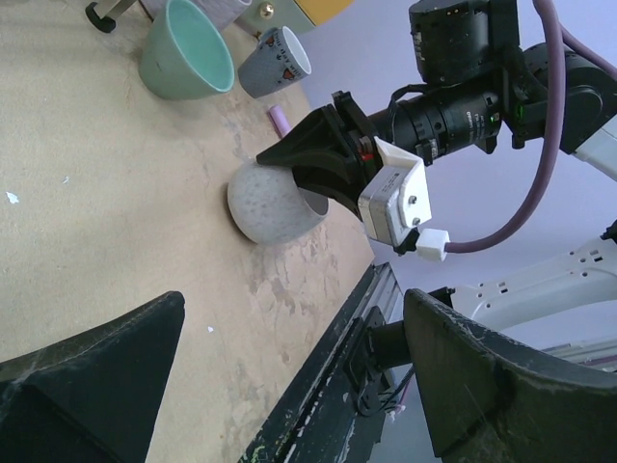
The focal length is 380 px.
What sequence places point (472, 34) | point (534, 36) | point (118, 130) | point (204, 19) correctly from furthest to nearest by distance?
point (534, 36) → point (204, 19) → point (118, 130) → point (472, 34)

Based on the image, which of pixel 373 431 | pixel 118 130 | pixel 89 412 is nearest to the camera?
pixel 89 412

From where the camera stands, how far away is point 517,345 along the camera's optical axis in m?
0.089

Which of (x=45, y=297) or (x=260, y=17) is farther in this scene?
(x=260, y=17)

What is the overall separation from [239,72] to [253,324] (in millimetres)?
355

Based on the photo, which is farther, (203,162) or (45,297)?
(203,162)

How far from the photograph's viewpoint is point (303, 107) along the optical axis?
72.9 cm

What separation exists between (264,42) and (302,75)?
0.211ft

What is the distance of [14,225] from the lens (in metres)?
0.207

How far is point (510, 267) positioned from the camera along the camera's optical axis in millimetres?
755

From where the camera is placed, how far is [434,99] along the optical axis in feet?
0.978

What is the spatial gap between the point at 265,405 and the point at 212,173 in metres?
0.233

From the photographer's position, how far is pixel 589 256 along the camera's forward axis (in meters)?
0.427

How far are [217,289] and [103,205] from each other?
0.388 ft

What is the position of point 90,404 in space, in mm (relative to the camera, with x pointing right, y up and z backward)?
(-51, -39, -85)

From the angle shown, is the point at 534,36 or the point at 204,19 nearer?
the point at 204,19

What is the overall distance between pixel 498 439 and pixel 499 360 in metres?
0.015

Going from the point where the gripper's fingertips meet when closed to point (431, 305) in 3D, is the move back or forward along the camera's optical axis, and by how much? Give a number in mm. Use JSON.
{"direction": "back", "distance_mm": 26}

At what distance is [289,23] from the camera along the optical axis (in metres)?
0.599

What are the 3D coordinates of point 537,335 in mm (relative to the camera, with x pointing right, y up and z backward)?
(453, -203, -751)

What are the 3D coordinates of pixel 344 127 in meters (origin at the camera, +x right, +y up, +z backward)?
(0.026, 0.089, -0.313)

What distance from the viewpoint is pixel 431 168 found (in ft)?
2.491

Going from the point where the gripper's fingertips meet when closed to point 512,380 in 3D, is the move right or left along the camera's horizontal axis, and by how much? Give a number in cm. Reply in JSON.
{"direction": "right", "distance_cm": 4.6}

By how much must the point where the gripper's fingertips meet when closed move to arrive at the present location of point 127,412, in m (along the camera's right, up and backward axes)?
(-0.043, -0.024, 0.046)

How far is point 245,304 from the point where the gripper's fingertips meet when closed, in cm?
22.5

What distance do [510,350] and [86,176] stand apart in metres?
0.275

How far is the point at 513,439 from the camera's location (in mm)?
70
